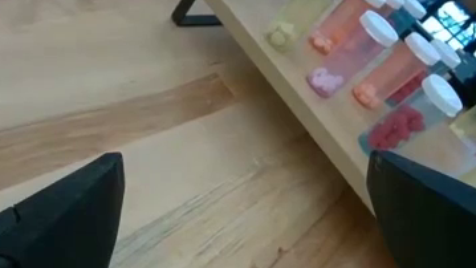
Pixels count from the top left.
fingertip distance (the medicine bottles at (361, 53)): 198 mm
